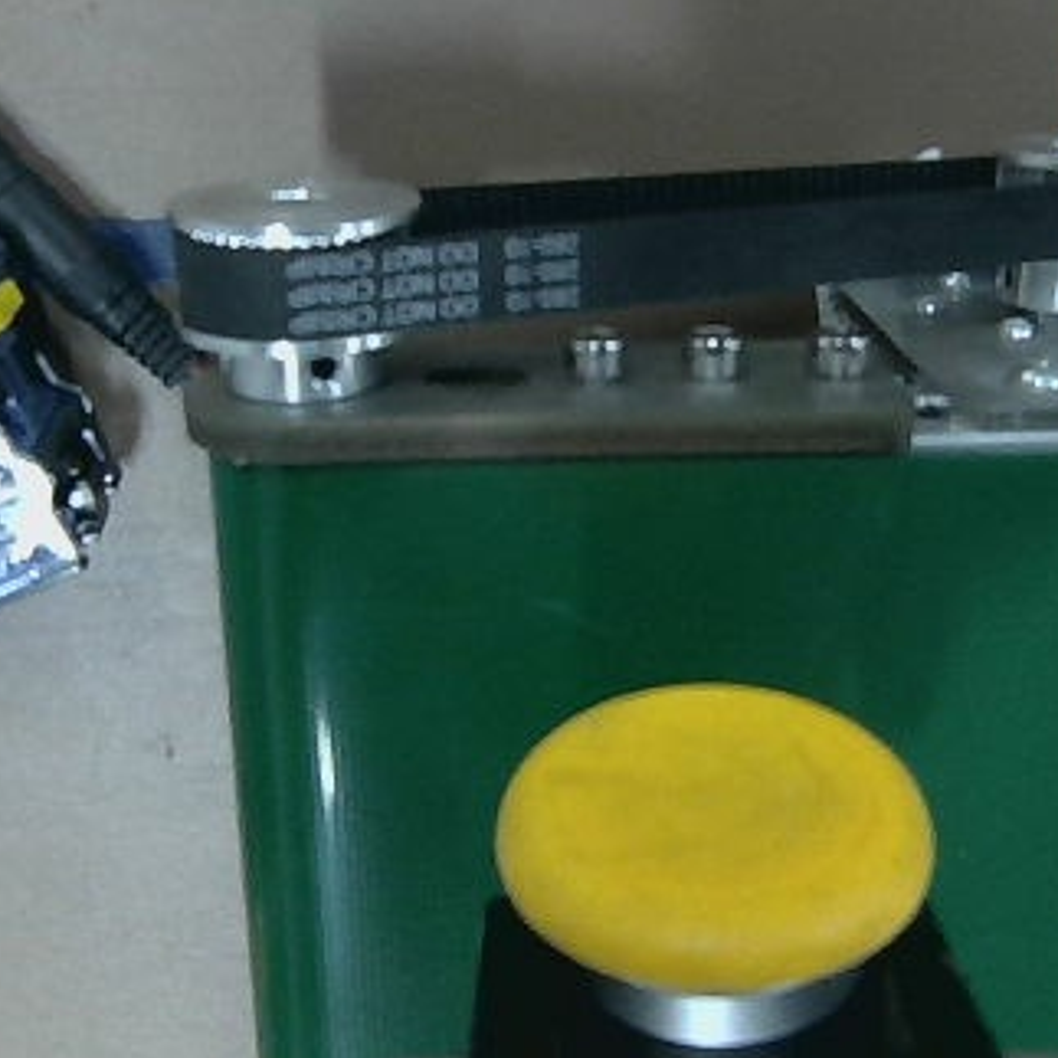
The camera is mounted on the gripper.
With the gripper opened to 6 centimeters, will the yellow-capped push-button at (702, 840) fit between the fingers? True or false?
true
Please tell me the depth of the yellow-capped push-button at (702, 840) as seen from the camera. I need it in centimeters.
Somewhere near 13.8 centimeters.
